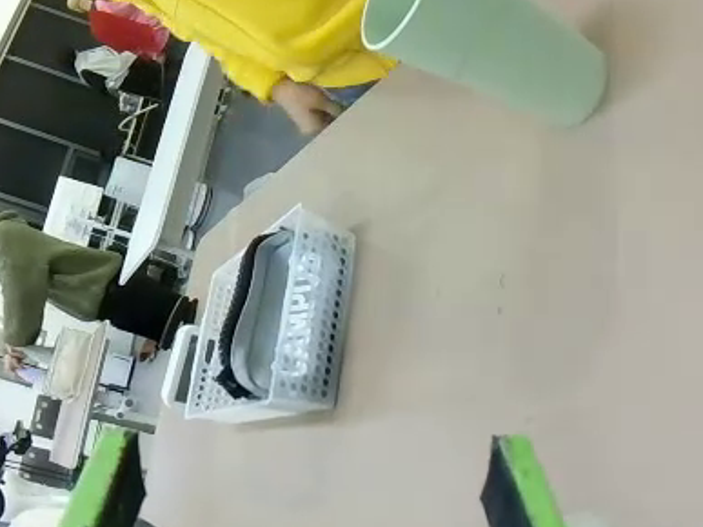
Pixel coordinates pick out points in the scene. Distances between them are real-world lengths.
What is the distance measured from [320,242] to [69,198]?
507.1 centimetres

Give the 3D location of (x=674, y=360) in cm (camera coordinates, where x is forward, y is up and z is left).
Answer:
(32.0, -5.2, -17.5)

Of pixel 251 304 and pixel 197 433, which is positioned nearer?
pixel 251 304

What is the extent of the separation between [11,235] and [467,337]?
2265mm

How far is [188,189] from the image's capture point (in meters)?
2.14

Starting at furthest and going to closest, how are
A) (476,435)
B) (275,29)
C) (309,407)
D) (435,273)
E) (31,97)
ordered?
(31,97)
(275,29)
(309,407)
(435,273)
(476,435)

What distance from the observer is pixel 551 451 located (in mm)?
379

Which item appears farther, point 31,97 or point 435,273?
point 31,97

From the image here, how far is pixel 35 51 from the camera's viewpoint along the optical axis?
19.398ft

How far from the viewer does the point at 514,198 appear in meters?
0.48

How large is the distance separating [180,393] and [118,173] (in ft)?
15.50

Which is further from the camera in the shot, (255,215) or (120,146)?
(120,146)

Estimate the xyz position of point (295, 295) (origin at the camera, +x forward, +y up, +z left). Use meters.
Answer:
(0.663, -0.032, 0.057)

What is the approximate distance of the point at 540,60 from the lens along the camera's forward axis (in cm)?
40.0

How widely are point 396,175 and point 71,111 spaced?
6536mm

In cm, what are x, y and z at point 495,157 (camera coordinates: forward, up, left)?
(52.2, 8.6, -11.8)

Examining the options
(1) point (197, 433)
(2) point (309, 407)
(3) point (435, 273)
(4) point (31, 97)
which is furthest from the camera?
(4) point (31, 97)

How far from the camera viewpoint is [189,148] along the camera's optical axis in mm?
2143

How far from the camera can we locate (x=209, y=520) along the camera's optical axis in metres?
0.84

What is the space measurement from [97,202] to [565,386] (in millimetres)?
5396

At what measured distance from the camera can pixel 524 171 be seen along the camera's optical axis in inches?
18.99

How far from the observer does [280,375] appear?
620 millimetres

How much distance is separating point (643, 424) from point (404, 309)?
0.931ft
